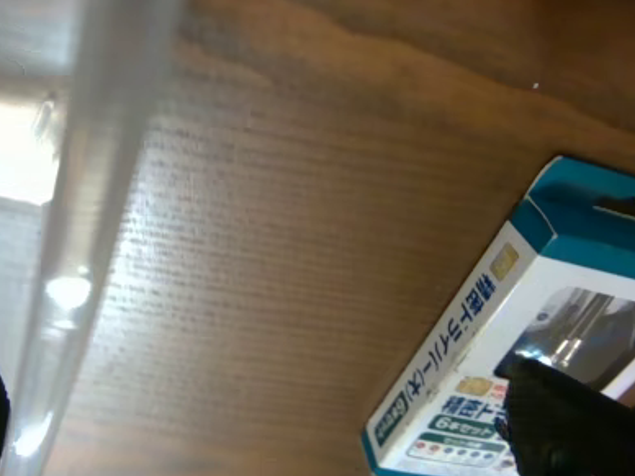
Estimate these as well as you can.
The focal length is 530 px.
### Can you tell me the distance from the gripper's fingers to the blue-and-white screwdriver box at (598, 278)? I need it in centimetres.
~13.5 cm

